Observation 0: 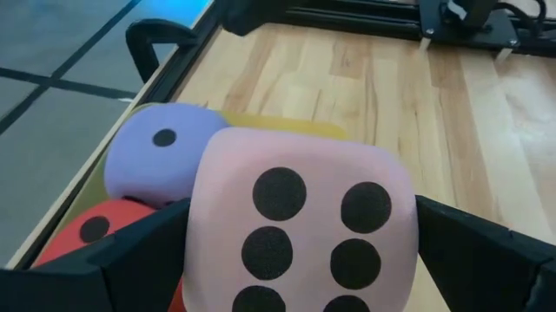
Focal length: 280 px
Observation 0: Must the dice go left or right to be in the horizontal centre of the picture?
Right
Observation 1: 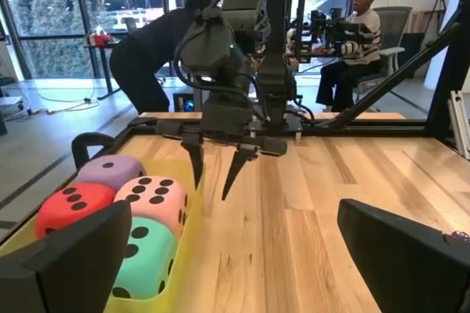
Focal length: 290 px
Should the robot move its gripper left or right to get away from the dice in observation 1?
Right
